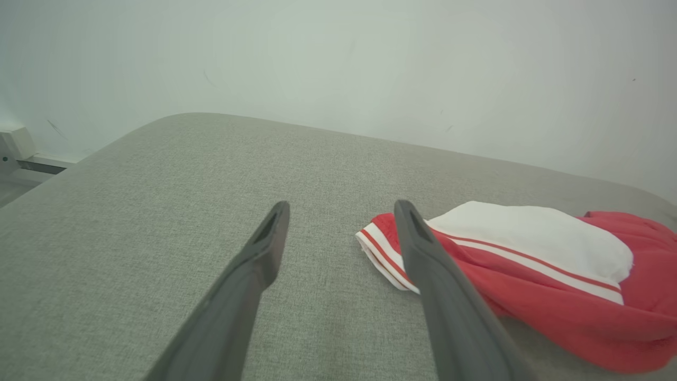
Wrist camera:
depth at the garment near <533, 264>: 0.192 metres
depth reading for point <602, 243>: 0.204 metres
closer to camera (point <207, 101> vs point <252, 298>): point <252, 298>
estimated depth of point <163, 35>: 0.541 metres
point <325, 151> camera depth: 0.377 metres
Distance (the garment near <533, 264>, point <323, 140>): 0.321 metres
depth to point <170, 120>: 0.454 metres
